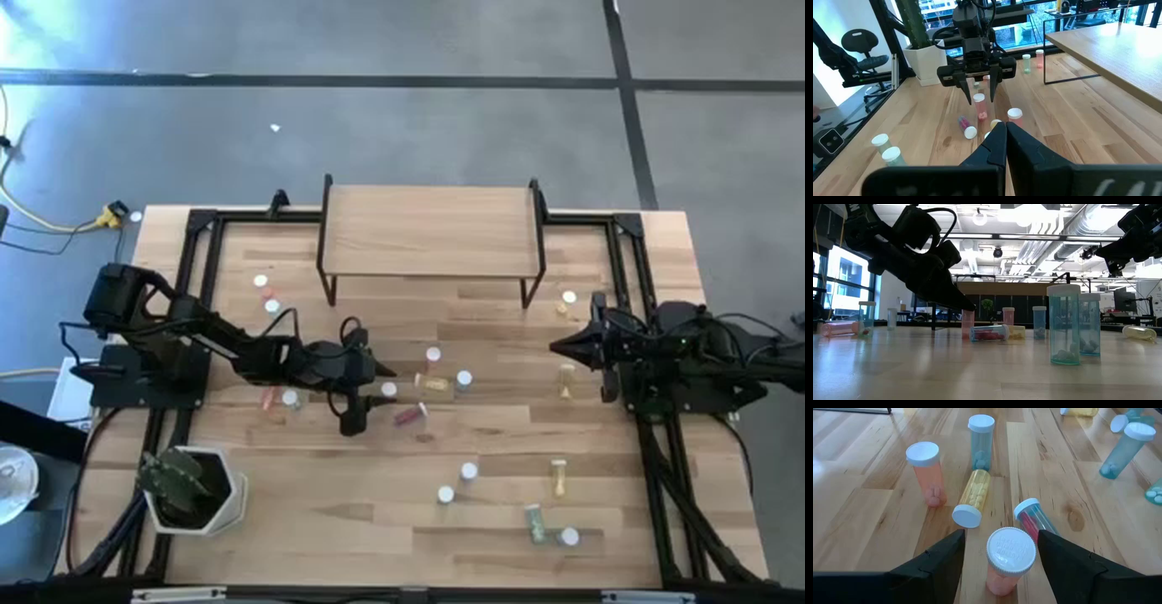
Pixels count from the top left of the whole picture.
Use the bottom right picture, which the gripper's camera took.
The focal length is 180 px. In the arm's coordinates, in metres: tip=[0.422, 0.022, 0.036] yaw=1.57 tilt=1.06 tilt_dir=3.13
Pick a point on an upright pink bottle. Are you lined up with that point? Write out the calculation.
Upright pink bottle: at (1009, 563)
Where the gripper would land if it went straight down: (1005, 538)
Gap right in the image ~ 0.000 m
Gap up in the image ~ -0.021 m
Image right, in the arm's axes = (cos(yaw), sin(yaw)) = (cos(1.57), sin(1.57)) = (0.001, 1.000)
Image up, in the arm's axes = (-sin(yaw), cos(yaw)) = (-1.000, 0.001)
Move = gap right * image right + gap up * image up = 0.000 * (0.001, 1.000) + (-0.021) * (-1.000, 0.001) = (0.021, 0.000) m
New position = tip + move = (0.422, 0.022) + (0.021, 0.000) = (0.443, 0.022) m
Distance to move = sqrt(0.021**2 + 0.000**2) = 0.021 m
Lined up (within 0.02 m)? 0.021 >= 0.02, so no
